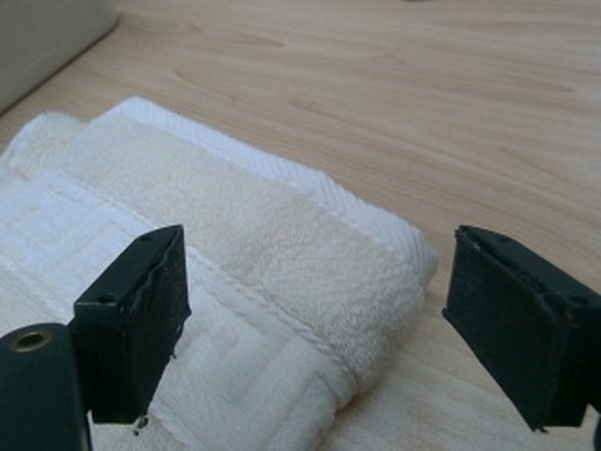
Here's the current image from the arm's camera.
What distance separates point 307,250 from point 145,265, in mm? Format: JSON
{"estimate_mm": 62}
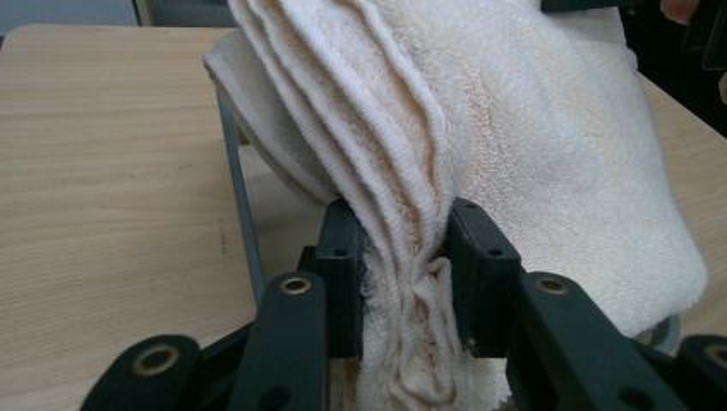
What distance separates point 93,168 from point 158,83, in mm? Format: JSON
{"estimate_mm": 110}
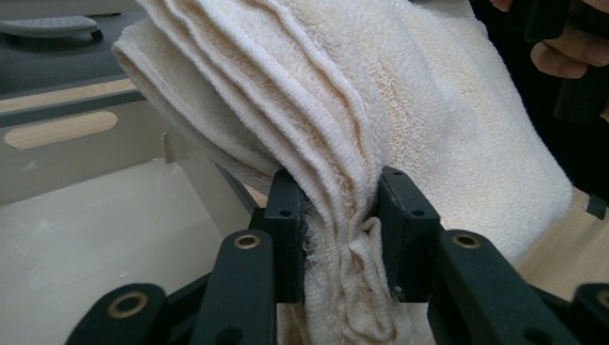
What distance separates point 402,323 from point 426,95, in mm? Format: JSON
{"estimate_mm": 75}
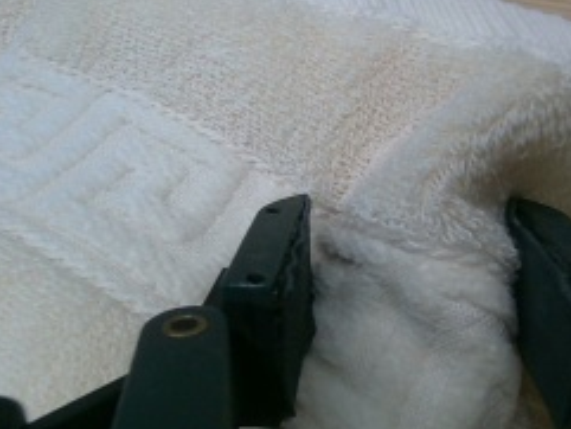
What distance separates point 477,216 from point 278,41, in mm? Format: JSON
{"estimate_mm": 58}
